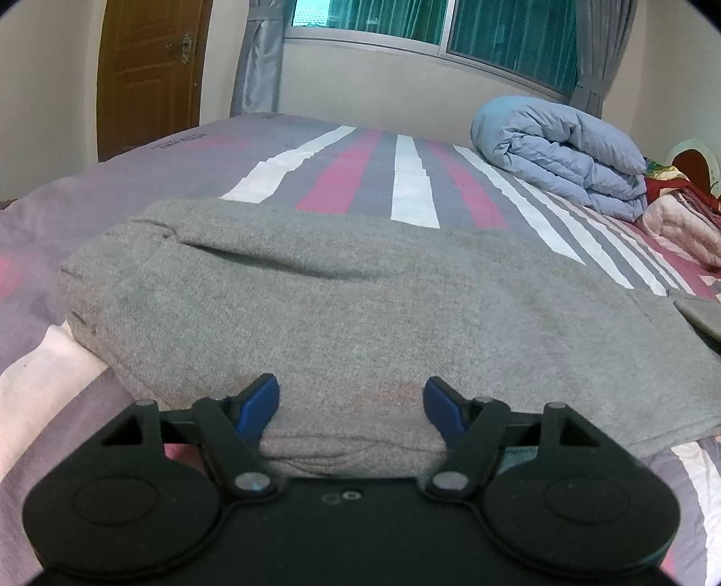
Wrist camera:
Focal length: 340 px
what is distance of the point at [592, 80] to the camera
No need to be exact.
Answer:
112 centimetres
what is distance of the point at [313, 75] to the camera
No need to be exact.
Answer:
138 centimetres
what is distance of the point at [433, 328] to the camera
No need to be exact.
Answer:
18 centimetres
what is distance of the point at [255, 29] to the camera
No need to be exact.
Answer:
112 centimetres
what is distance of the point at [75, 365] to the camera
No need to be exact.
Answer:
13 centimetres
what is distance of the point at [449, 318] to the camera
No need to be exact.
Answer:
19 centimetres
